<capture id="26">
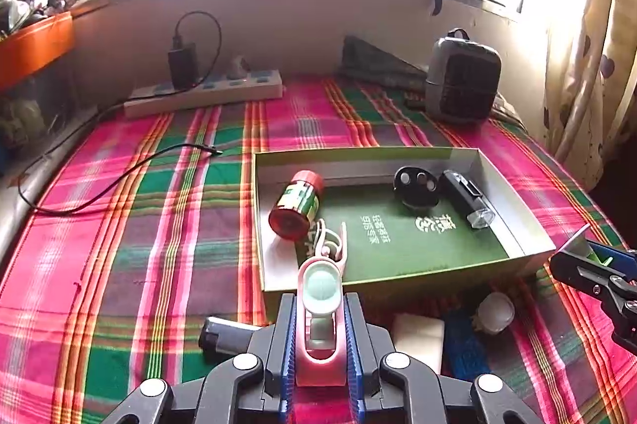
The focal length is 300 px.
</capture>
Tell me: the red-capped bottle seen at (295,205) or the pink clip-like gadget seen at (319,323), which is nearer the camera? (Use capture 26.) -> pink clip-like gadget
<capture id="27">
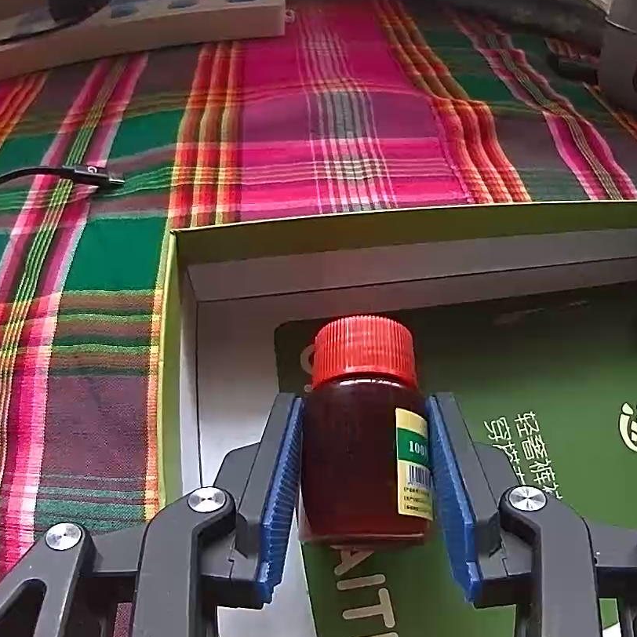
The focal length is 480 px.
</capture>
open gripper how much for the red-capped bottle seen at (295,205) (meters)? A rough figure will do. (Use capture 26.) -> 0.03
